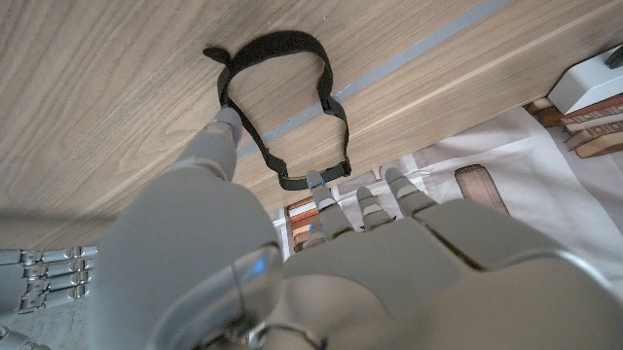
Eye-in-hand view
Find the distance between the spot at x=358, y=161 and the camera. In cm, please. It's roughly 46.5 centimeters from the lens.
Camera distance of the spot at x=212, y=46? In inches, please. It's roughly 8.0 inches from the lens.
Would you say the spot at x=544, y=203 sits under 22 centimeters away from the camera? No
